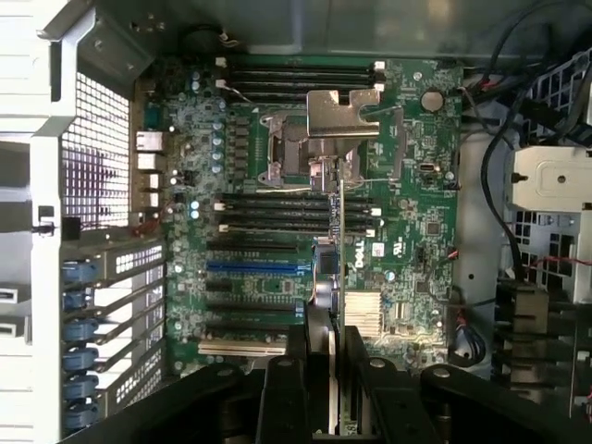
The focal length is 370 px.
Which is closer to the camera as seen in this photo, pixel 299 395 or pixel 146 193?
pixel 299 395

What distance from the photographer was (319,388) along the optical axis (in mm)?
125

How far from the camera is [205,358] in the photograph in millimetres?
365

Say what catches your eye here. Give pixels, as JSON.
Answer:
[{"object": "gpu", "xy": [326, 277]}]

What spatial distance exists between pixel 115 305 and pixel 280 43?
26.5cm

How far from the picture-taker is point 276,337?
361 millimetres

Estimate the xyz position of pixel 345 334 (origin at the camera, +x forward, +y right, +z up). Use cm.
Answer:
(13.7, 1.9, -4.1)

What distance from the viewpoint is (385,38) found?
0.310 metres

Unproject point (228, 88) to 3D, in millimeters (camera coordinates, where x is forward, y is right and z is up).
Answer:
(341, -63, 130)

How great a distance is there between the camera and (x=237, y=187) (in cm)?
35.6

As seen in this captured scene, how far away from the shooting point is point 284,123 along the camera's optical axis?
0.348 meters

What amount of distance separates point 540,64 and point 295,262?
28.7 cm

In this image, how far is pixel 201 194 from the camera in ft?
1.176

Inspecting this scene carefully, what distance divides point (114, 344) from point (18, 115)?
28.6cm

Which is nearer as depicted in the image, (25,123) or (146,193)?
(146,193)

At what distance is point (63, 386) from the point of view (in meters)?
0.223

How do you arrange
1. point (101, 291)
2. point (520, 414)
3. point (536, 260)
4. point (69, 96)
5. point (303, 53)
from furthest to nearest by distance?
point (303, 53), point (536, 260), point (101, 291), point (69, 96), point (520, 414)

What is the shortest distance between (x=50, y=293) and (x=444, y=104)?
1.153ft
